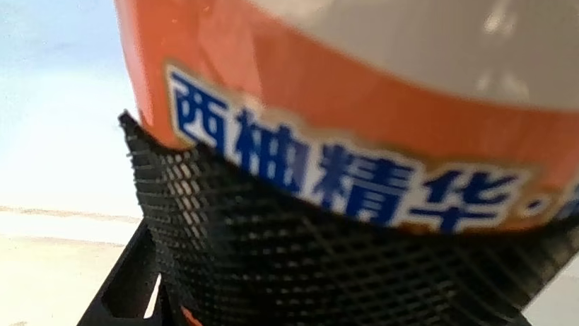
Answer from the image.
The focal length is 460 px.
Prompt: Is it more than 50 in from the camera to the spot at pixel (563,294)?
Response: No.

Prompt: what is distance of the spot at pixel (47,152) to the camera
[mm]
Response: 415 mm.

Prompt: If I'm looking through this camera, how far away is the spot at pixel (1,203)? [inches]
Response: 18.4 in.

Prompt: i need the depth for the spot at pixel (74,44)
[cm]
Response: 33.0 cm.

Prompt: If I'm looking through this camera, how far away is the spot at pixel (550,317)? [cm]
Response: 56.3 cm.

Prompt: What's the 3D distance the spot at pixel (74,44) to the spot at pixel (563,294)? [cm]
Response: 61.6 cm.

